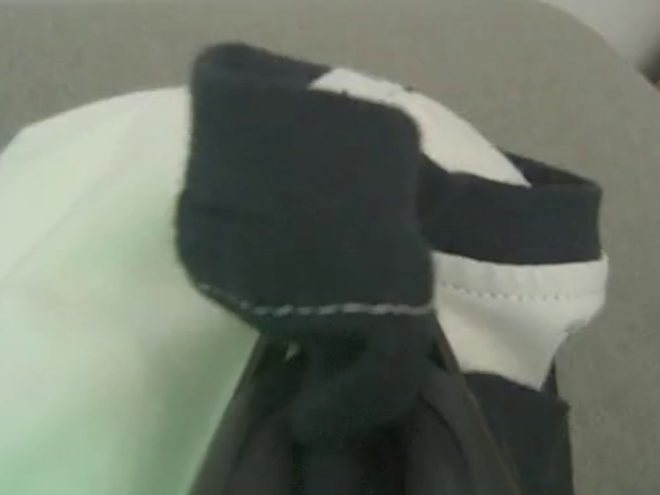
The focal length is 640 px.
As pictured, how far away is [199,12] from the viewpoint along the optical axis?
347 millimetres

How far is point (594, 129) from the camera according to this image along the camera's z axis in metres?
0.400

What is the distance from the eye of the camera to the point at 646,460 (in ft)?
0.865

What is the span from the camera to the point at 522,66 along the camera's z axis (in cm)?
42.2

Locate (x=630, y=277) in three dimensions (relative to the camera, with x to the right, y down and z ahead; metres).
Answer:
(0.154, 0.016, 0.322)

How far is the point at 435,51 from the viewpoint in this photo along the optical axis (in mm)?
395

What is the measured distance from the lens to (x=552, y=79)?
0.424m

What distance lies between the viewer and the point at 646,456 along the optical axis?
0.265 meters

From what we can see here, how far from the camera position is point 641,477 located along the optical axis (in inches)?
10.18

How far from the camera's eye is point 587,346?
0.284 meters

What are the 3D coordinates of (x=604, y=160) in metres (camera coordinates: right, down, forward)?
(0.168, -0.052, 0.382)
